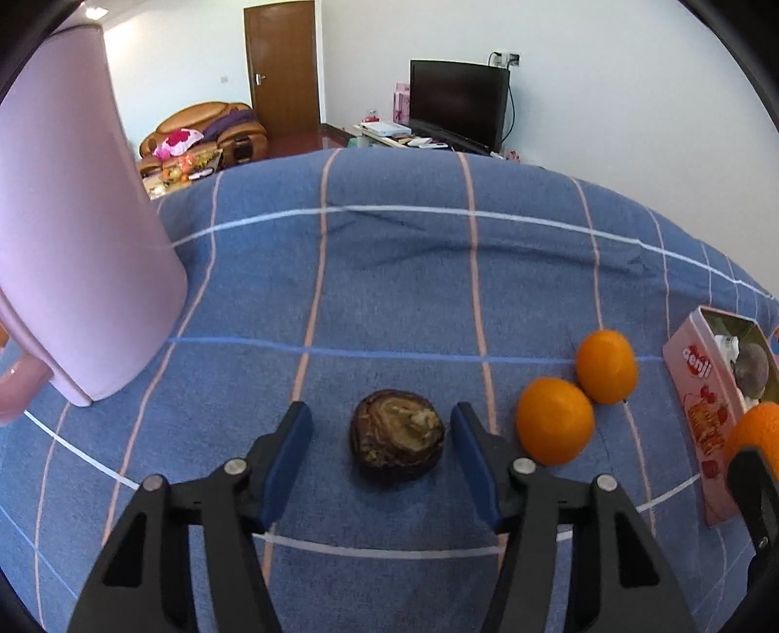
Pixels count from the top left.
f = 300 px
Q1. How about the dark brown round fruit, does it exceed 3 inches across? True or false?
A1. false

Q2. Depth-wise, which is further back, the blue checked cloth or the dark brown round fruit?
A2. the blue checked cloth

